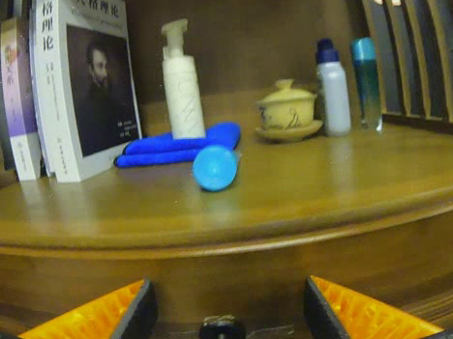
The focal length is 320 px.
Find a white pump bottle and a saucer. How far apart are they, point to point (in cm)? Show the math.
White pump bottle: pixel (175, 64), depth ~ 38.0 cm
Saucer: pixel (279, 134), depth ~ 37.6 cm
Difference across the image ~ 16.3 cm
Depth difference = 38.0 - 37.6 = 0.4 cm
Straight-line distance = sqrt(difference across the image**2 + depth difference**2) = sqrt(16.3**2 + 0.4**2) = 16.3 cm
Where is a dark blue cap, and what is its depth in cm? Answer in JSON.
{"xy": [326, 52], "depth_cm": 36.7}
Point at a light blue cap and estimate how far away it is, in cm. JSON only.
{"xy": [214, 168], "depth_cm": 22.3}
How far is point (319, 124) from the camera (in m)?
0.385
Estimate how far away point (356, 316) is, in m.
0.100
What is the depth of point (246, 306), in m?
0.152
